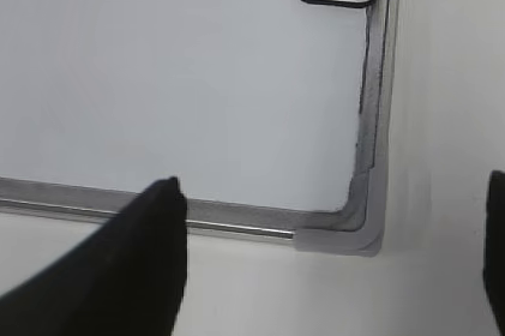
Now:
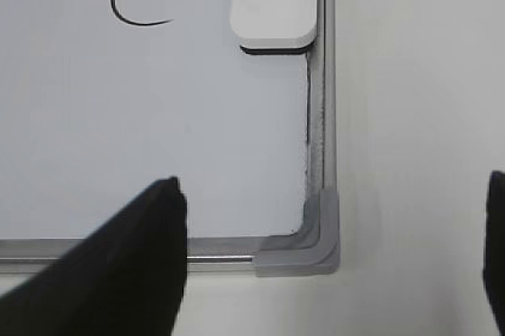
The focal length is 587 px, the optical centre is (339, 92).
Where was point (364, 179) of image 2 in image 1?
[416, 157]
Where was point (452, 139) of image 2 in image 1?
out of view
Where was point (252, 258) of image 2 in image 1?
[293, 234]
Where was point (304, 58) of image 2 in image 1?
[364, 12]
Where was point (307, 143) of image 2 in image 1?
[360, 112]
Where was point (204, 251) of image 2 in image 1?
[244, 220]
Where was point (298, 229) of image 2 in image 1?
[342, 208]
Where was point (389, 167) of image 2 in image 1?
[445, 147]
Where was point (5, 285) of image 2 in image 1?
[45, 228]
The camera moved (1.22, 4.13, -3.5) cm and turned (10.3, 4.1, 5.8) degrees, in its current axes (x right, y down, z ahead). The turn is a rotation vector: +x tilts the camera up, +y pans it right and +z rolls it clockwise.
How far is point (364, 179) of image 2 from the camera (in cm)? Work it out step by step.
Match in image 1: (416, 157)
Lens distortion: small
Without the rotation = (416, 157) rotated by (-10.3, -4.1, -5.8) degrees = (387, 260)
Disparity in y = 260 - 179 = 81 px
Pixels from centre = 260 - 92 = 168 px
Depth = (focal length * move down - pixels from centre * move ahead) / disparity = (587 * 4.13 - 168 * (-3.5)) / 81 = (2424.31 - (-588)) / 81 = 3012.31 / 81 = 37.2 cm
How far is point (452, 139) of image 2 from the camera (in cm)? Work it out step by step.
Match in image 1: out of view, so can't triangulate
Depth by eye: about 38.8 cm
